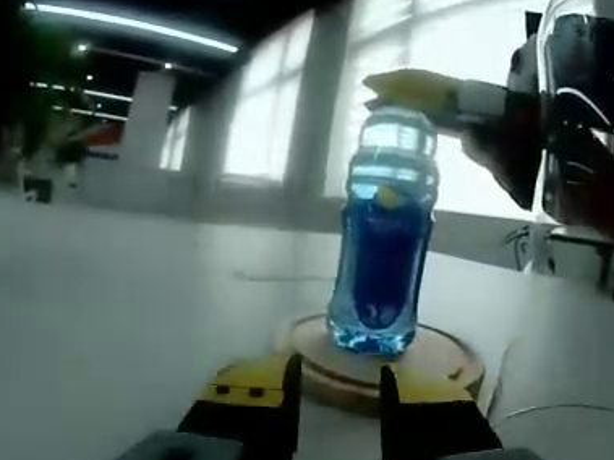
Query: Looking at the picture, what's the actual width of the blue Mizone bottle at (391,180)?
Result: Probably around 6.3 cm.
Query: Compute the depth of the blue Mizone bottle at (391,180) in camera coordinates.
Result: It's about 22.7 cm away.
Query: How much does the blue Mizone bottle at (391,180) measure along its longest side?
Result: I'd say 17.6 cm.
